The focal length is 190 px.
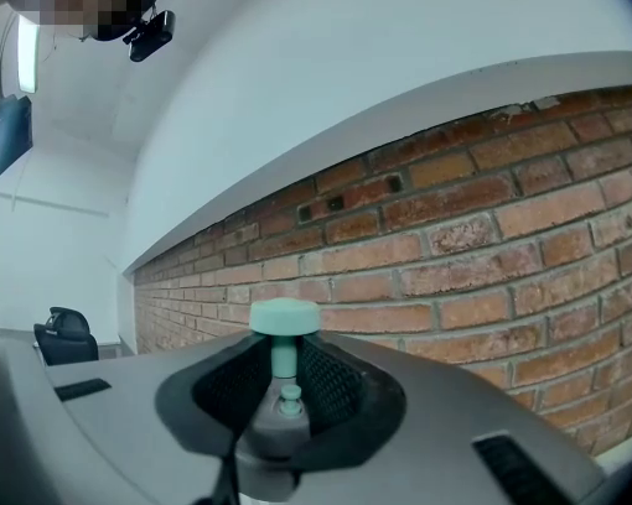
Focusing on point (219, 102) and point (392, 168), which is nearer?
point (392, 168)

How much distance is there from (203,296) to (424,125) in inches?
31.27

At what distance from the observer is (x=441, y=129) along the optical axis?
0.907 feet

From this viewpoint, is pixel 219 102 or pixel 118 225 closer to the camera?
pixel 219 102

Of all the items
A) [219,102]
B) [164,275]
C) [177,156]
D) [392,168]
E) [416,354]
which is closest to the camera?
[416,354]

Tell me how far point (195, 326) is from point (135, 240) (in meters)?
0.879

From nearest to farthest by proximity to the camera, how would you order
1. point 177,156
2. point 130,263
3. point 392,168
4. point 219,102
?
point 392,168 → point 219,102 → point 177,156 → point 130,263

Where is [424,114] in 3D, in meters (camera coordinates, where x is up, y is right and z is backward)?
(0.196, 0.166, -0.220)

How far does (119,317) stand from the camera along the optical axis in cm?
132.2

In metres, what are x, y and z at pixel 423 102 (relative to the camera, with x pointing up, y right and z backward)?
(0.197, 0.152, -0.196)

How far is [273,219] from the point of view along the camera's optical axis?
18.38 inches

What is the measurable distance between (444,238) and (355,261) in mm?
158

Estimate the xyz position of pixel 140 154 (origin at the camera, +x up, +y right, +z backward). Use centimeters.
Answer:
(121.8, -213.3, -152.0)

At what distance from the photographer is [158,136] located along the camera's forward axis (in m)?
0.975

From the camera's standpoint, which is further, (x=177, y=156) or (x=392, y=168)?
(x=177, y=156)

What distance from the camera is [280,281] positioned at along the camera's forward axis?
44.2 centimetres

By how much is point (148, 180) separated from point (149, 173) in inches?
2.15

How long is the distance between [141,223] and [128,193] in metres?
1.608

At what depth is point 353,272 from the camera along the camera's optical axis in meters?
0.356

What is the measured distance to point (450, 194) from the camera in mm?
275

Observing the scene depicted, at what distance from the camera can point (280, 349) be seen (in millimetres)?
101

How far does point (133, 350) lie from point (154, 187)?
1.924 metres

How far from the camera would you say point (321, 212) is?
396mm
